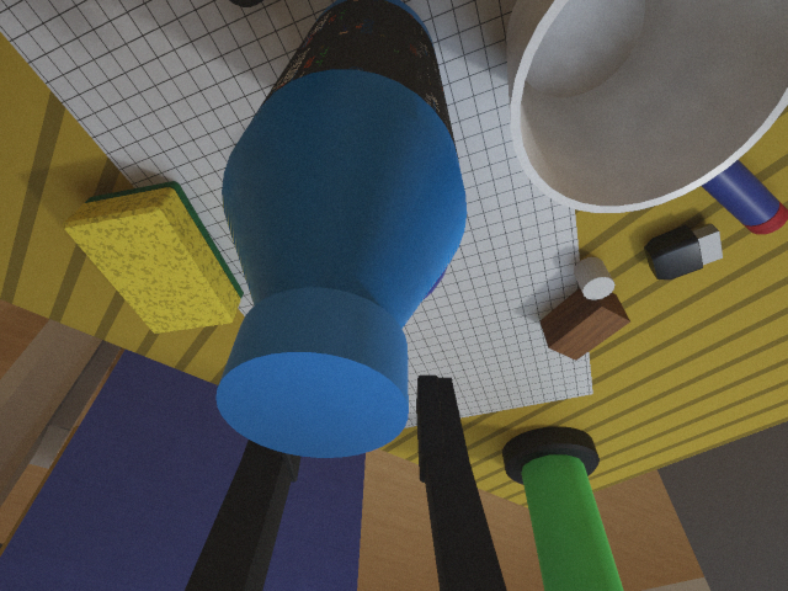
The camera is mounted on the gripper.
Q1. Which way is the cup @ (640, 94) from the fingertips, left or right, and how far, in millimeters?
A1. It comes to 113 millimeters right.

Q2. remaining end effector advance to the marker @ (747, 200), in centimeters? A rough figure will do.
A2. Around 11 centimeters to go.

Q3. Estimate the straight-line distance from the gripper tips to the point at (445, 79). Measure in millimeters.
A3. Close to 149 millimeters.

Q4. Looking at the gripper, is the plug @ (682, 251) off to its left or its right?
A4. Going by the photo, right.

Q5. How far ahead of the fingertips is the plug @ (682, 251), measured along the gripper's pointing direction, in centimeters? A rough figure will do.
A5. Estimated 12 centimeters.

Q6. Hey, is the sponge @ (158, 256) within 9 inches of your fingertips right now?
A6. yes

